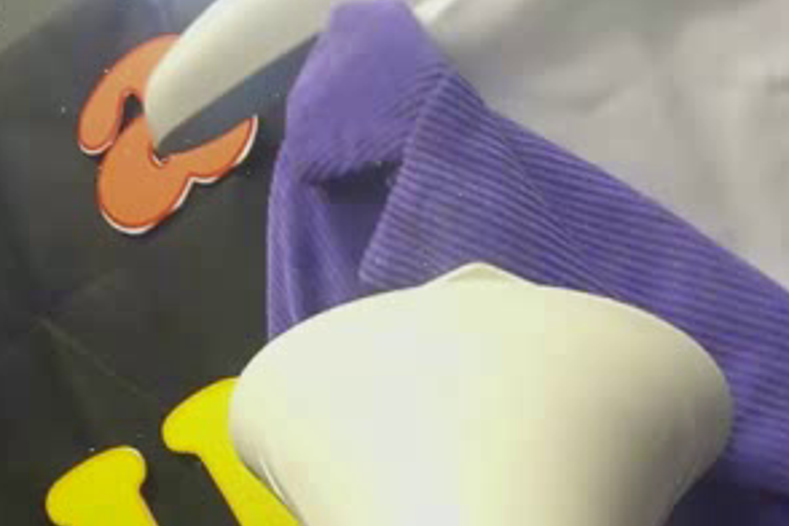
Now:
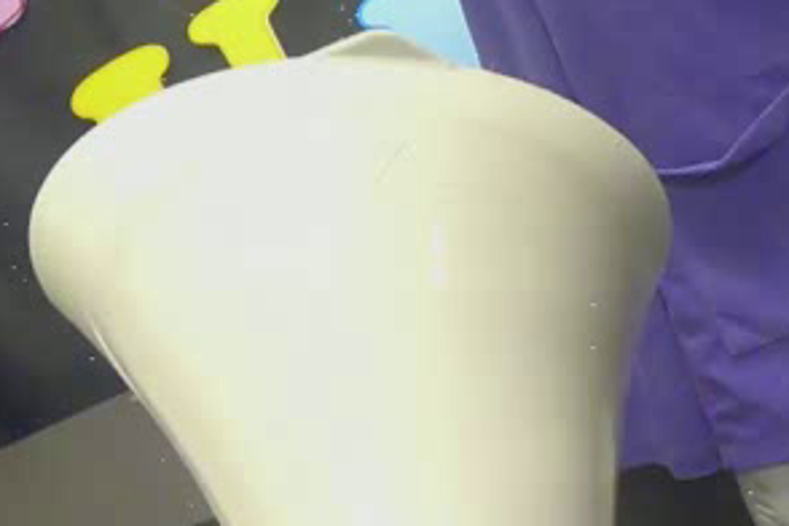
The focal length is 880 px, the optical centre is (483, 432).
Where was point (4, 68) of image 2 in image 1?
out of view
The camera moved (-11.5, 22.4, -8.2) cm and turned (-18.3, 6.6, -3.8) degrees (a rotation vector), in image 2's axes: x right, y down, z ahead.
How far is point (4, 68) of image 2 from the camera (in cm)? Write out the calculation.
In image 1: out of view, so can't triangulate
Depth by eye ≈ 88.2 cm
